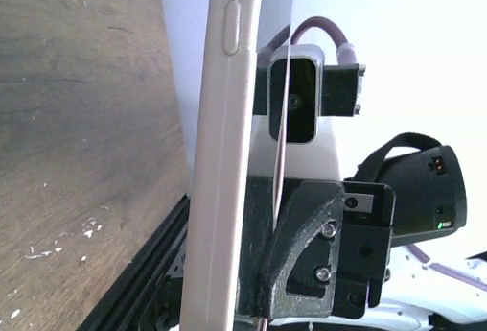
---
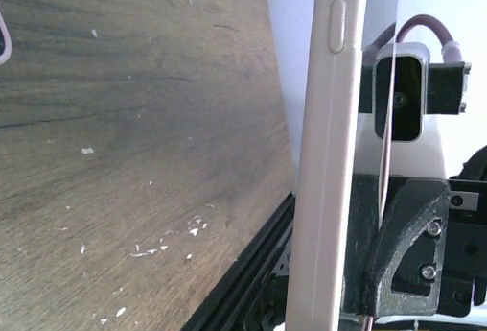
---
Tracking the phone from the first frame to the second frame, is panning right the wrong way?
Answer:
no
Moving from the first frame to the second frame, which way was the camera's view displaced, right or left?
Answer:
left
